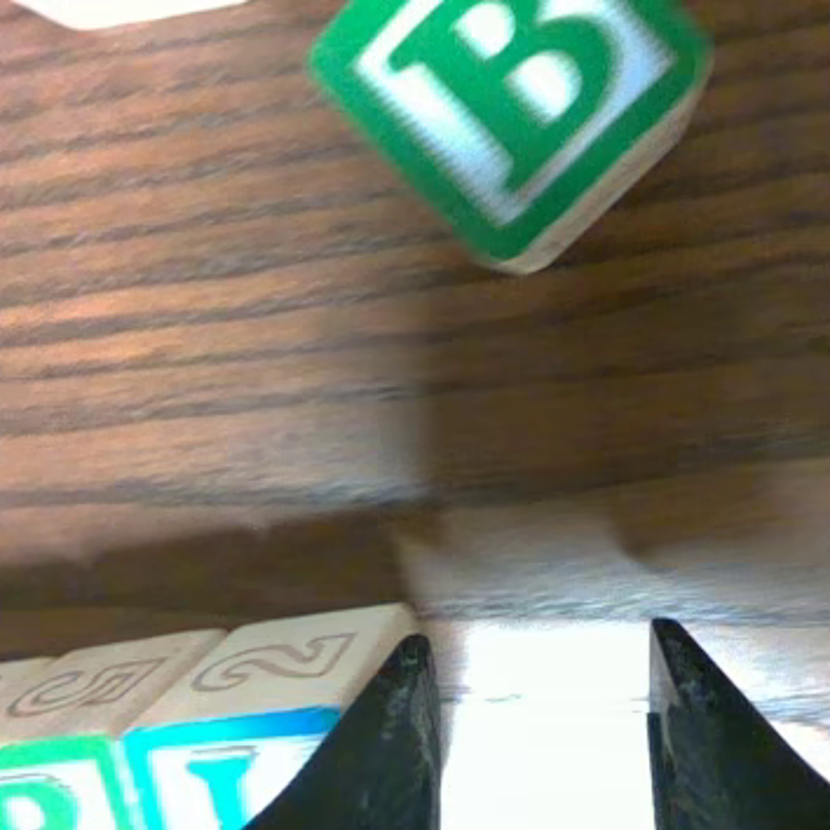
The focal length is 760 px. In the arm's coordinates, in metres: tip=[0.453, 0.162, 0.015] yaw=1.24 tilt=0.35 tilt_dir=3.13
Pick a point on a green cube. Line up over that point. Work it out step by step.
Green cube: pixel (519, 97)
Where the gripper would land: (534, 634)
Error right in the image ≈ 0.001 m
Error up in the image ≈ 0.068 m
Image right, in the arm's axes = (cos(yaw), sin(yaw)) = (cos(1.24), sin(1.24)) = (0.325, 0.946)
Image up, in the arm's axes = (-sin(yaw), cos(yaw)) = (-0.946, 0.325)
Move = error right × image right + error up × image up = 0.001 × (0.325, 0.946) + 0.068 × (-0.946, 0.325) = (-0.064, 0.023) m
Goal = tip + move = (0.453, 0.162) + (-0.064, 0.023) = (0.389, 0.185) m
Length of the move = √((-0.064)² + 0.023²) = 0.068 m
Lined up to begin with (within 0.02 m)? 0.068 ≥ 0.02, so no
